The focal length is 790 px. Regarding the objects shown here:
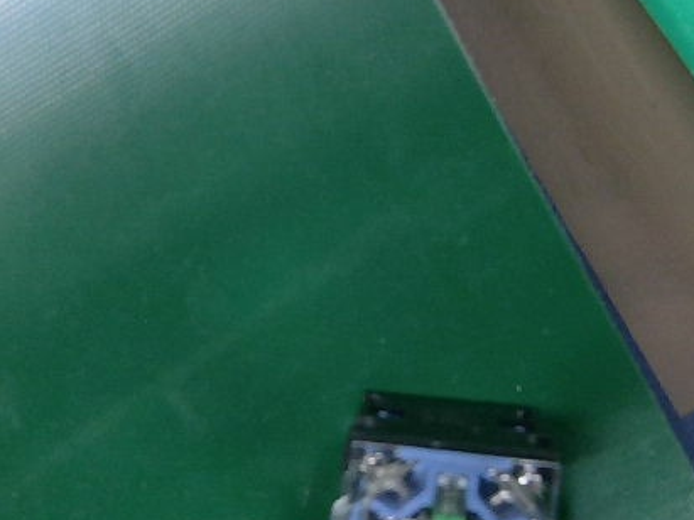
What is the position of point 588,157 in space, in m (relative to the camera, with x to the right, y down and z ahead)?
(0.064, -0.027, 0.208)

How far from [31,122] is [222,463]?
0.226ft

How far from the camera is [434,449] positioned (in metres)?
0.125

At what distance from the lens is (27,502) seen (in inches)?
5.75

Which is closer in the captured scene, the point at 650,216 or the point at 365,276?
the point at 365,276

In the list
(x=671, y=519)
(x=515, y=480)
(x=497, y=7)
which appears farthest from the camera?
(x=497, y=7)

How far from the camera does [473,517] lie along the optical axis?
4.82 inches

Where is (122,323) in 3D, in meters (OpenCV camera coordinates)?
(-0.040, 0.011, 0.142)

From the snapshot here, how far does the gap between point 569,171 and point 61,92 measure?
129 mm

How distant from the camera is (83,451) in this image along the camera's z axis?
14.5cm

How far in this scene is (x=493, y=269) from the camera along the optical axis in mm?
140

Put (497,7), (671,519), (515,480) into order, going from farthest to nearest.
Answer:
1. (497,7)
2. (671,519)
3. (515,480)

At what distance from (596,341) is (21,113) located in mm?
109

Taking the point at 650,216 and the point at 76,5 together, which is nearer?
the point at 76,5

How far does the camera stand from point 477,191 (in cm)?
13.8

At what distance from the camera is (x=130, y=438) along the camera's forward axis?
0.475ft

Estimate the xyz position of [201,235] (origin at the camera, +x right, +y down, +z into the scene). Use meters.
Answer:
(-0.026, -0.004, 0.140)

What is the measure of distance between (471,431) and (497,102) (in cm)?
10.3

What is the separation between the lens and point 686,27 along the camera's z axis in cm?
17.5

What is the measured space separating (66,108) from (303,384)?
6.3 centimetres

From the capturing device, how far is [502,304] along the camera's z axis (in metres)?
0.141

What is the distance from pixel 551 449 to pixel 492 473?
12 mm

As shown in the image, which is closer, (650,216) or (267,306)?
(267,306)
